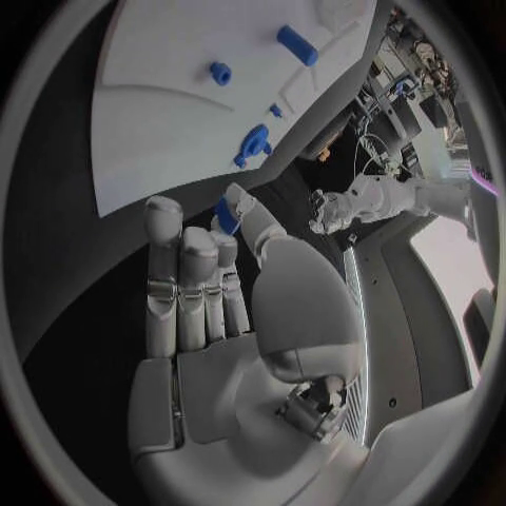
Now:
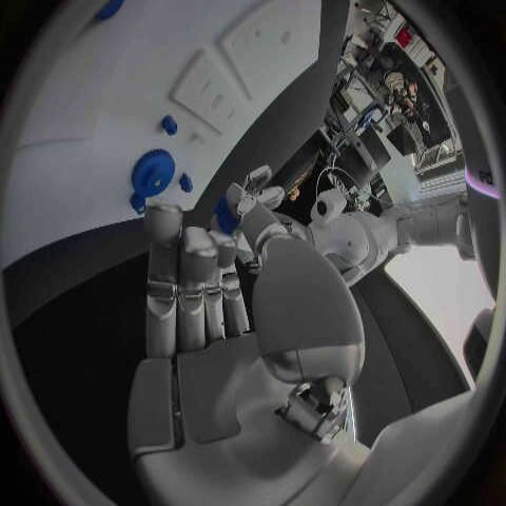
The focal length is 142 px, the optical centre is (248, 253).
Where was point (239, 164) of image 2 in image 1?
[295, 133]
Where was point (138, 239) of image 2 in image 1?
[220, 191]
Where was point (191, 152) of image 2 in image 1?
[275, 126]
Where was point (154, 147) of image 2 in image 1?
[260, 122]
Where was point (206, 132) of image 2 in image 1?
[287, 113]
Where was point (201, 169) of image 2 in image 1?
[275, 137]
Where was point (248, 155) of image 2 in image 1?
[302, 126]
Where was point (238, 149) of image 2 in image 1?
[298, 122]
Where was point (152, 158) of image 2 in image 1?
[260, 130]
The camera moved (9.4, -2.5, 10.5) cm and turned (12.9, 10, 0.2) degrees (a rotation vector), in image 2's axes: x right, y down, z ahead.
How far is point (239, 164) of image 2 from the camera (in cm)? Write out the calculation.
Match in image 1: (295, 133)
Lens distortion: too large to triangulate
Estimated depth ≈ 33.6 cm
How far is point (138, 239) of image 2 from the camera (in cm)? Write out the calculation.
Match in image 1: (220, 191)
Lens distortion: too large to triangulate
Estimated depth ≈ 24.0 cm
